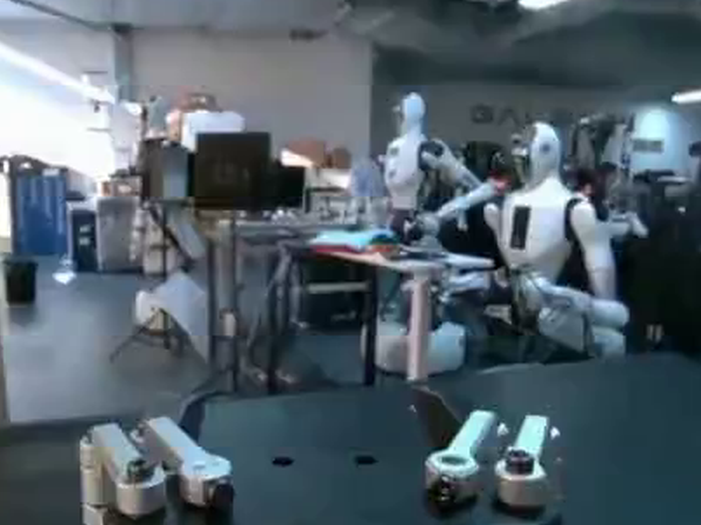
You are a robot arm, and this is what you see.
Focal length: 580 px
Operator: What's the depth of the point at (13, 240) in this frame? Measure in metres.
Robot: approx. 6.74 metres
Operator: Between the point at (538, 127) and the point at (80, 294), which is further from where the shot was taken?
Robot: the point at (80, 294)
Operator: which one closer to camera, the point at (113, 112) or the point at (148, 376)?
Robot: the point at (148, 376)
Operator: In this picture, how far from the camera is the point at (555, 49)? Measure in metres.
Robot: approx. 7.67 metres
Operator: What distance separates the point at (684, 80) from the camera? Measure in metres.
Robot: approx. 7.16 metres
